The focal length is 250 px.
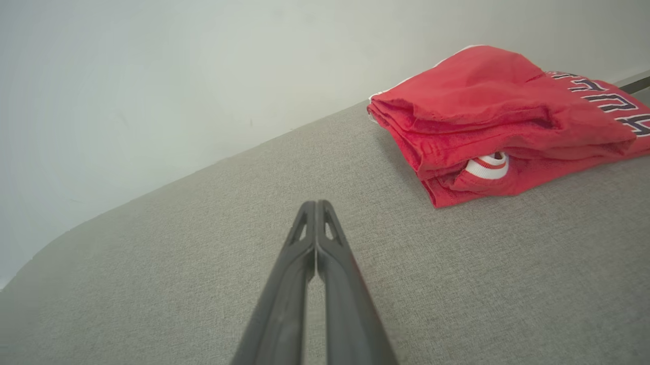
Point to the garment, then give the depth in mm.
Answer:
[503, 122], 170 mm

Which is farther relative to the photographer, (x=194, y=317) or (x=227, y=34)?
(x=227, y=34)

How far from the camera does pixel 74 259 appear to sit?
1.235 ft

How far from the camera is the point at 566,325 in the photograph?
0.438 feet

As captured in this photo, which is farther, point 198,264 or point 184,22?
point 184,22

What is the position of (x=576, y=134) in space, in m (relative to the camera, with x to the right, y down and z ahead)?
(0.165, -0.045, 0.155)

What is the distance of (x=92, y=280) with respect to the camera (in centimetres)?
31.0

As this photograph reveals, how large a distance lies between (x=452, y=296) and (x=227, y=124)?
60.8cm

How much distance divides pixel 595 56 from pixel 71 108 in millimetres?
1291

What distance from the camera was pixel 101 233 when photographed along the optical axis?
0.41 metres

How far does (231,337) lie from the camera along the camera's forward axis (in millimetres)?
196

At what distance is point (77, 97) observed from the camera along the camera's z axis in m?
0.53

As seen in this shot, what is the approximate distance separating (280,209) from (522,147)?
22.5 centimetres

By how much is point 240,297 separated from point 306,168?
0.572 ft

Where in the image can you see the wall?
(152, 91)

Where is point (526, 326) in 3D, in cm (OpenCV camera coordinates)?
(11.9, 7.4, 14.0)

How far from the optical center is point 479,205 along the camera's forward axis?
7.77 inches

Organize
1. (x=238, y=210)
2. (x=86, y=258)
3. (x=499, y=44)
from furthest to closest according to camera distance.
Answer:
(x=499, y=44) → (x=86, y=258) → (x=238, y=210)

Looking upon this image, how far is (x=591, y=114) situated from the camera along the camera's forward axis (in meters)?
0.16
